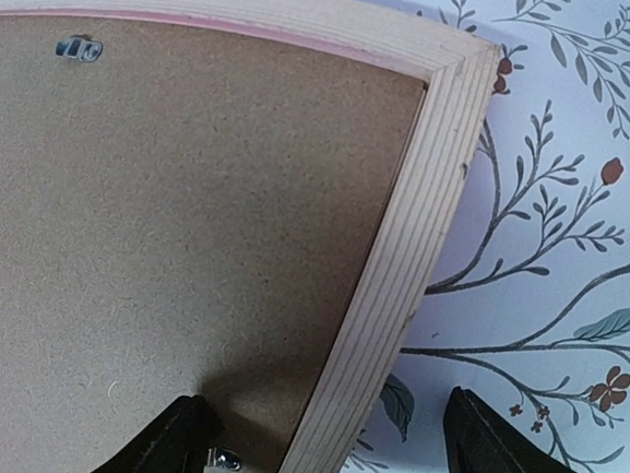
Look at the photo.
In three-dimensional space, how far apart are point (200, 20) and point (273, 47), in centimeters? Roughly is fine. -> The distance is about 3 centimeters.
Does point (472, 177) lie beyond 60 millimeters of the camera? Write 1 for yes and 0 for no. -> 1
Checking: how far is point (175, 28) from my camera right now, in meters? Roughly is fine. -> It's about 0.10 meters away.
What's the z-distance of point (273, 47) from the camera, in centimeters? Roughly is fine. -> 10 centimeters.
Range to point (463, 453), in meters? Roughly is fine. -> Estimated at 0.08 meters.
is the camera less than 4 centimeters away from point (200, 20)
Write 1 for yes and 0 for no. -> 0
